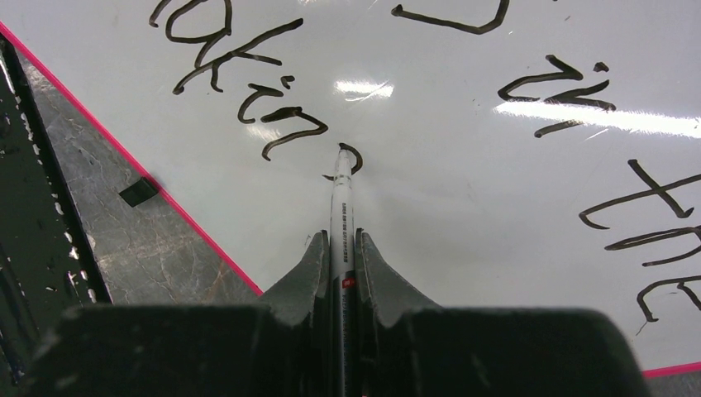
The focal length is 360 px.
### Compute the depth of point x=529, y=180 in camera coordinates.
17 cm.

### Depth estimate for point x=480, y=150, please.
17 cm.

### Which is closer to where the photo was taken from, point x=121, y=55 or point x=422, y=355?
Point x=422, y=355.

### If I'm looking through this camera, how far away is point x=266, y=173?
21 cm.

